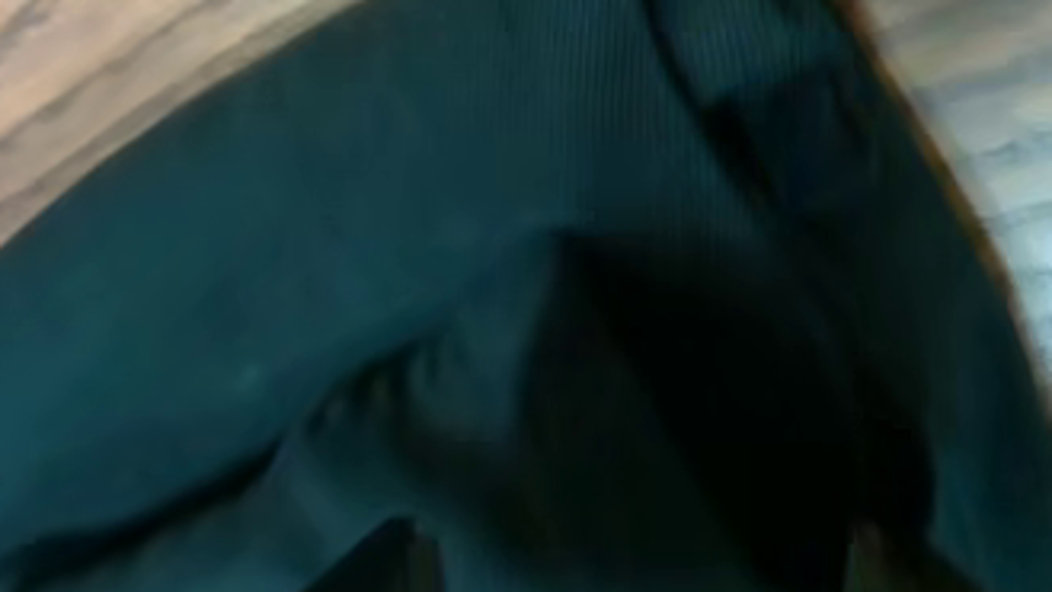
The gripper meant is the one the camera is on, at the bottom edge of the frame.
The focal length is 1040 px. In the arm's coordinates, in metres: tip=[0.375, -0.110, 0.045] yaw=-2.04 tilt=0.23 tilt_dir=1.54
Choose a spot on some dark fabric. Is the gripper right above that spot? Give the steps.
Dark fabric: at (526, 280)
Spot straight below the gripper: (713, 290)
Error right in the image ~ -0.025 m
Error up in the image ~ -0.002 m
Image right, in the arm's axes = (cos(yaw), sin(yaw)) = (cos(-2.04), sin(-2.04)) = (-0.452, -0.892)
Image up, in the arm's axes = (-sin(yaw), cos(yaw)) = (0.892, -0.452)
Move = error right * image right + error up * image up = -0.025 * (-0.452, -0.892) + (-0.002) * (0.892, -0.452) = (0.010, 0.023) m
Target = tip + move = (0.375, -0.110) + (0.010, 0.023) = (0.385, -0.087) m
Distance to move = sqrt(0.010**2 + 0.023**2) = 0.025 m
Lined up (within 0.02 m)? 0.025 >= 0.02, so no
